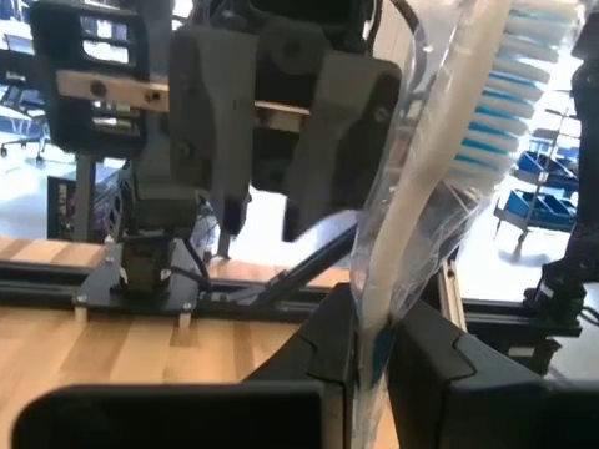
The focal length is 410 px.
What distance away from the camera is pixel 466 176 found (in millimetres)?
71

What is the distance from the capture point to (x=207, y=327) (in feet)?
1.56

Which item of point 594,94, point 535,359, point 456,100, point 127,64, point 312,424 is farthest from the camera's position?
point 535,359

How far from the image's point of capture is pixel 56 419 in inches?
1.44

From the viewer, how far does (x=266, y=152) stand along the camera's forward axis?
0.17 metres

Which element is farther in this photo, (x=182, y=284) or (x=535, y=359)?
(x=535, y=359)

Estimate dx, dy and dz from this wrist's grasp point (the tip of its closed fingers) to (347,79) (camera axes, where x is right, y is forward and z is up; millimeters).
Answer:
(-2, 35, 72)

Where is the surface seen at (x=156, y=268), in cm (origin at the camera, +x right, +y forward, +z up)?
(-16.0, 47.0, -5.0)

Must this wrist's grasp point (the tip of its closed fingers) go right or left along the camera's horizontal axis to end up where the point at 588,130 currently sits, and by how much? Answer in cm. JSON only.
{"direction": "right", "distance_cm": 39.5}

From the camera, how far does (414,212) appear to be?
0.07m

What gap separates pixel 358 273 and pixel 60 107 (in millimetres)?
150

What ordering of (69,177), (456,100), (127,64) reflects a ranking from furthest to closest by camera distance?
(69,177) > (127,64) > (456,100)

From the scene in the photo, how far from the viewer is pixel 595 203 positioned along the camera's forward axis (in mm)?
546

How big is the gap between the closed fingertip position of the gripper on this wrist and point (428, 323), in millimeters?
32

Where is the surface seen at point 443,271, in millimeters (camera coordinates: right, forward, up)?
(187, 511, -61)

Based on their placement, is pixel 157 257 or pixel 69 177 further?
pixel 69 177

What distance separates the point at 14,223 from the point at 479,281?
327.1 centimetres

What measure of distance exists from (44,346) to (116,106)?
0.33m

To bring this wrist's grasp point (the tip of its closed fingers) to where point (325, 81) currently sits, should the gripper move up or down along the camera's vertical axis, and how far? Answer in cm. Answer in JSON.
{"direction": "up", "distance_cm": 7.1}

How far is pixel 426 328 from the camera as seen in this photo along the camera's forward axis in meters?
0.07

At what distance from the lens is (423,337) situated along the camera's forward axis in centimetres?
7.1

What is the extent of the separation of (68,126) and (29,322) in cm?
34.6

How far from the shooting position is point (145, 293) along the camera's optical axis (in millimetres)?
474

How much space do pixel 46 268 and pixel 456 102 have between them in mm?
553

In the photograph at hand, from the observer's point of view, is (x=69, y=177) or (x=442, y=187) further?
(x=69, y=177)

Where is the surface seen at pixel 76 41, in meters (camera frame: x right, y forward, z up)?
(-0.086, 0.163, 0.071)
